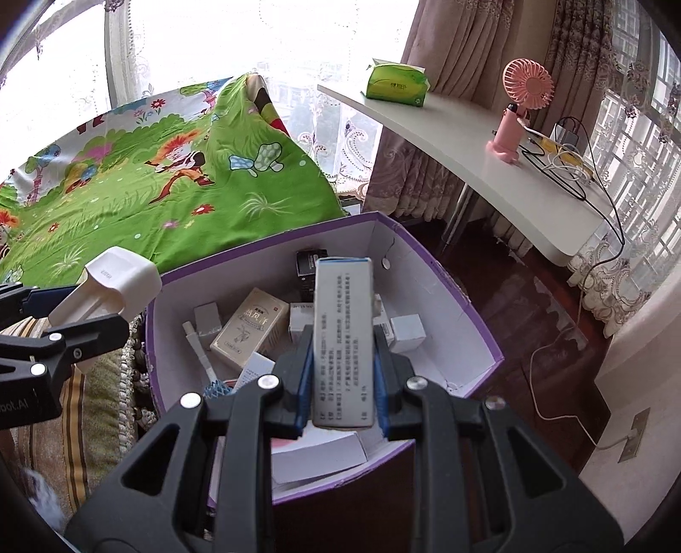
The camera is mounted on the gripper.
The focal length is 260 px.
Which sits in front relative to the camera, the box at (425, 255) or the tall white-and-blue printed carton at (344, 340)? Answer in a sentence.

For the box at (425, 255) versus the tall white-and-blue printed carton at (344, 340), closer to the camera is the tall white-and-blue printed carton.

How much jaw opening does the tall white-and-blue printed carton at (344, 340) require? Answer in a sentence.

The width of the tall white-and-blue printed carton at (344, 340) is 24 mm.

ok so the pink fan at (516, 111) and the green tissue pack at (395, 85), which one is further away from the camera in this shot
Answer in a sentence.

Comparing the pink fan at (516, 111) with the green tissue pack at (395, 85), the object at greater depth is the green tissue pack.

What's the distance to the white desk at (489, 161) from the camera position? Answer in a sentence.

The white desk at (489, 161) lies at roughly 325 mm from the camera.

